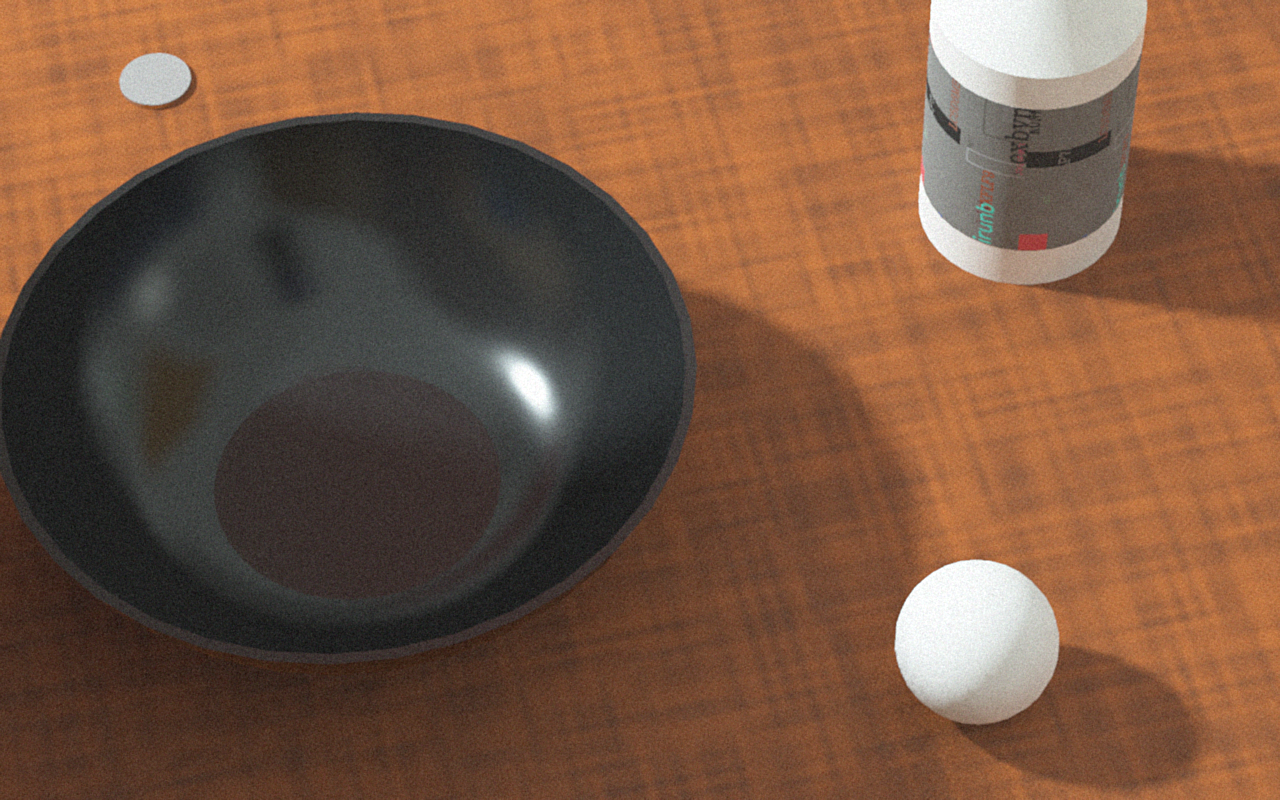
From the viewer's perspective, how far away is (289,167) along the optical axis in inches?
42.11

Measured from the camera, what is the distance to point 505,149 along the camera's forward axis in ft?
3.474

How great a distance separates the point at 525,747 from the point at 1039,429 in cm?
17.7

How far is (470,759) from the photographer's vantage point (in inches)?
39.14

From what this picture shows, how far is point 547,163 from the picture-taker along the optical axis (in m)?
1.054

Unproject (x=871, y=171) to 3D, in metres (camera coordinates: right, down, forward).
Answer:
(0.069, -0.068, 1.121)

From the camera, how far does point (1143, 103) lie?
1136 millimetres

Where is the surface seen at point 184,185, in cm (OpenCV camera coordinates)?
(-12.8, -6.0, 106.0)

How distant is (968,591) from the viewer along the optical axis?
973mm

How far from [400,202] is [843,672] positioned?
0.622 feet

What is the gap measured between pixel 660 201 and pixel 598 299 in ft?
0.239

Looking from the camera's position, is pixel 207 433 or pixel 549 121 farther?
pixel 549 121

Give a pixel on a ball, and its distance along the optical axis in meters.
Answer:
[977, 642], 0.968 meters

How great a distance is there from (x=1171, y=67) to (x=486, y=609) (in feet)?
0.954

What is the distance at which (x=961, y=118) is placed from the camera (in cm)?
105.1

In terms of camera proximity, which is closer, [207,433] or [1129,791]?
[1129,791]

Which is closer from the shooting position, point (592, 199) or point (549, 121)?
point (592, 199)

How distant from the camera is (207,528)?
3.402 feet
